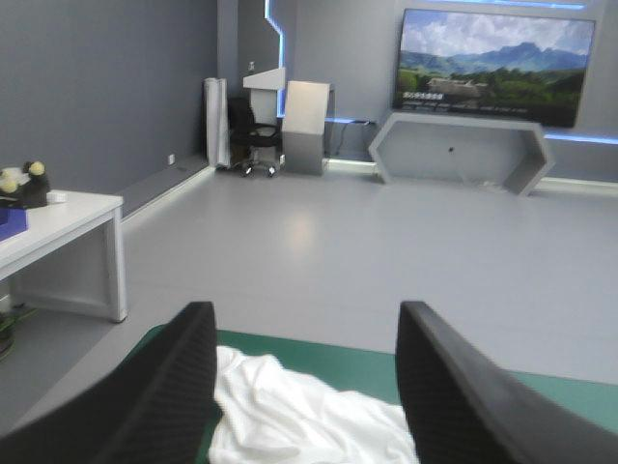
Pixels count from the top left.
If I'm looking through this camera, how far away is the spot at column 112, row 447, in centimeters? 6.1 centimeters
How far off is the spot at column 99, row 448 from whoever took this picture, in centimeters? 6.1 centimeters
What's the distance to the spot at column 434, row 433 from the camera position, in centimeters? 9.2 centimeters
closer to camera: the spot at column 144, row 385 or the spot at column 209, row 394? the spot at column 144, row 385
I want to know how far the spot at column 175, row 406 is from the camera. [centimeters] 8.8 centimeters
